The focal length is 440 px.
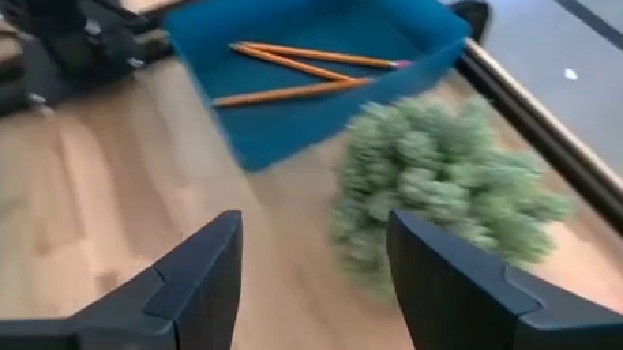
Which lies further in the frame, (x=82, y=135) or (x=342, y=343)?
(x=82, y=135)

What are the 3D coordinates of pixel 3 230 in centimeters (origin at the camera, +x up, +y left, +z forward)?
(-5.1, 27.9, 38.1)

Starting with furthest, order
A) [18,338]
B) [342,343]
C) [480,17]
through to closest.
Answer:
[480,17]
[342,343]
[18,338]

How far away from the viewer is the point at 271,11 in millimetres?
506

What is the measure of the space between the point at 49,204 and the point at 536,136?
460 millimetres

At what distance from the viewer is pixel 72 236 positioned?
1.243 feet

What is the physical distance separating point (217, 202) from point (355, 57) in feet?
0.721

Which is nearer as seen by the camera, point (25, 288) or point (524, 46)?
point (25, 288)

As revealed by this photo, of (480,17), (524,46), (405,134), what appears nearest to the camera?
(405,134)

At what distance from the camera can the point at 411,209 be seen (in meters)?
0.263

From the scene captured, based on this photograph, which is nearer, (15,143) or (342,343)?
(342,343)

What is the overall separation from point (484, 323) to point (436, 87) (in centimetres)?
43.3

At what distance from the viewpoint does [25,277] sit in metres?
0.359

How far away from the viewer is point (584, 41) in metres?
1.730

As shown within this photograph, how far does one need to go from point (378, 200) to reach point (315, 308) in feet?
0.422

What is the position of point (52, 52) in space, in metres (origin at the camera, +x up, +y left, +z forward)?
(0.127, 0.268, 0.431)

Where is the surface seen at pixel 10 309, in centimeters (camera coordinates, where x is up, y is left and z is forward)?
(-11.0, 24.5, 34.5)

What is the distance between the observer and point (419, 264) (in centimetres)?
9.0

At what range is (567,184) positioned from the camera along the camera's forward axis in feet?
1.348

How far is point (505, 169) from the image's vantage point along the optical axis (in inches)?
10.31

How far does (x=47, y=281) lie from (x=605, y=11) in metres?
2.153

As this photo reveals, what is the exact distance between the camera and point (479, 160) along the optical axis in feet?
0.877

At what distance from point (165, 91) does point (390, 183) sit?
0.978 ft
